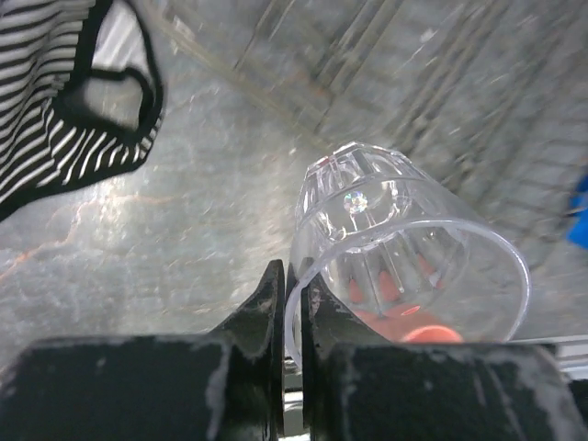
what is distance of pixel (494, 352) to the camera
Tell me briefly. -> Pixel (494, 352) lies at roughly 1.3 inches from the camera.
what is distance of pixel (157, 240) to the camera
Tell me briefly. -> Pixel (157, 240) lies at roughly 13.4 inches from the camera.
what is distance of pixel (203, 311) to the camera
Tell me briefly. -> Pixel (203, 311) lies at roughly 14.7 inches from the camera.
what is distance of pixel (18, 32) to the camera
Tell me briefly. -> Pixel (18, 32) lies at roughly 9.5 inches from the camera.
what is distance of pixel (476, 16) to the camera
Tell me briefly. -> Pixel (476, 16) lies at roughly 14.5 inches from the camera.
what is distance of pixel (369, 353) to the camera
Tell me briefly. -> Pixel (369, 353) lies at roughly 1.4 inches from the camera.
